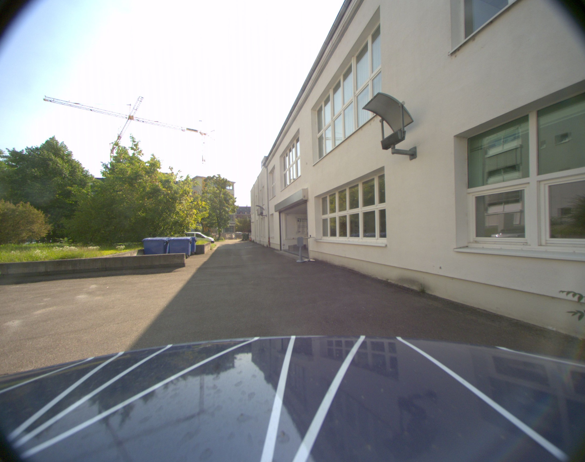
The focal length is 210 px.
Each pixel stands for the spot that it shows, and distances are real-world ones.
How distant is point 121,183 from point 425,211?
18.3 metres

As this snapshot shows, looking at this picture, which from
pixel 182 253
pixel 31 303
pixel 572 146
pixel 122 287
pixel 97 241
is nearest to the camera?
pixel 572 146

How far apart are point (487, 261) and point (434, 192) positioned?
1.50 meters

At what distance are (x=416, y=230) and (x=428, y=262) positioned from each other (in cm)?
73

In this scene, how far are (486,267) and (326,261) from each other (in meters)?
5.94

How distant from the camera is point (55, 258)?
7832 millimetres

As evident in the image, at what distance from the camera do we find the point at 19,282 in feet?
23.0

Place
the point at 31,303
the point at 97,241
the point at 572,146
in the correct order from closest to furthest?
the point at 572,146
the point at 31,303
the point at 97,241

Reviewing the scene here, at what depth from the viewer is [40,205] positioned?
22734mm

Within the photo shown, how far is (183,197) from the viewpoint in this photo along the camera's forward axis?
17697 millimetres

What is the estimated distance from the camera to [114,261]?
25.9 ft

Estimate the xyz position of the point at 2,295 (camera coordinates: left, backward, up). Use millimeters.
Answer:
(8530, -6026, -1813)

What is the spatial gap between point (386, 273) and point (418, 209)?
6.38 ft

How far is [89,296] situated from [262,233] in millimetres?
20244

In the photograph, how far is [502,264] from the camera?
3345mm

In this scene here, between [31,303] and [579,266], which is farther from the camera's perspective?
[31,303]

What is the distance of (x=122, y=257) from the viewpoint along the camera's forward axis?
993 centimetres

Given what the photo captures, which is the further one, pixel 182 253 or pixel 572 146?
pixel 182 253

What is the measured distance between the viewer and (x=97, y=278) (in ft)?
24.1

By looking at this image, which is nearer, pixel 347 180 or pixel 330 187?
pixel 347 180

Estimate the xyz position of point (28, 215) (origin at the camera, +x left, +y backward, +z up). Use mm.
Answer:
(17639, -13665, 1144)

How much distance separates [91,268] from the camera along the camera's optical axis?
25.2ft

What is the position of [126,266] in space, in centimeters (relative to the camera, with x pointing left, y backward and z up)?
(651, -799, -130)
